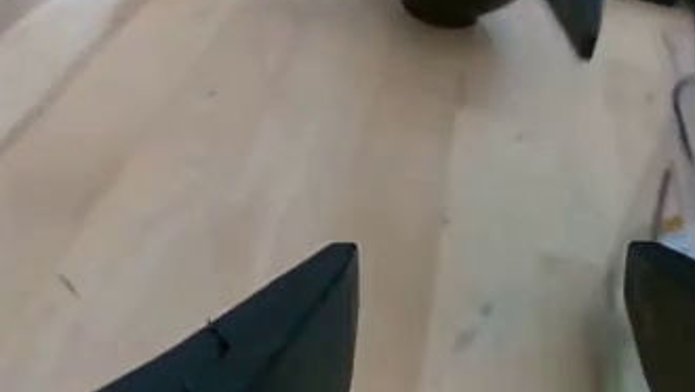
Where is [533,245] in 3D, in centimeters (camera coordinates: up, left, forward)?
(-2.3, -8.6, 30.8)

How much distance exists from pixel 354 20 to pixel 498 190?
163 millimetres

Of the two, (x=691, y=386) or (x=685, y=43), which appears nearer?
(x=691, y=386)

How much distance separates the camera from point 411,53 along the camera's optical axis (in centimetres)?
41.2

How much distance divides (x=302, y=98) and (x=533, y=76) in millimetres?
152

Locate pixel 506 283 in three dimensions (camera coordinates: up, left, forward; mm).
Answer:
(-38, -69, 290)

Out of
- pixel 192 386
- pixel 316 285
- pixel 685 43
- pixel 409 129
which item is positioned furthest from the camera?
pixel 685 43

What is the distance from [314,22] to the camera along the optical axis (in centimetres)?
42.0

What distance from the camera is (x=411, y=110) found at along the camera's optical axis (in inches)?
14.52

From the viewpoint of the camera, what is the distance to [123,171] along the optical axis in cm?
30.5

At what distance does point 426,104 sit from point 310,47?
0.078 metres

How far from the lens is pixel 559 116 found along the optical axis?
386mm

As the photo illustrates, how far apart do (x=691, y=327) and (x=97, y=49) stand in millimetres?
345

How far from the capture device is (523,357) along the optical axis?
0.865ft

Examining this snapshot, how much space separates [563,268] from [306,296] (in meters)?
0.239

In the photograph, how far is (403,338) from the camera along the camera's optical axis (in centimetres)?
26.3

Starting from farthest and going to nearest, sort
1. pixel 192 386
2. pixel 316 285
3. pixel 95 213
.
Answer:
pixel 95 213 → pixel 316 285 → pixel 192 386

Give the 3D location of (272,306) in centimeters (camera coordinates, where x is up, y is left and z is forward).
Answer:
(-1.3, 0.8, 8.3)

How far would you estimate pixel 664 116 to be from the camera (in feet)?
1.330

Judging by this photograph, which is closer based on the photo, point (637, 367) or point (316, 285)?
point (316, 285)

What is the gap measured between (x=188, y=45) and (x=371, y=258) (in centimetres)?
17.2

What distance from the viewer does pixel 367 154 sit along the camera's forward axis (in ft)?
1.105
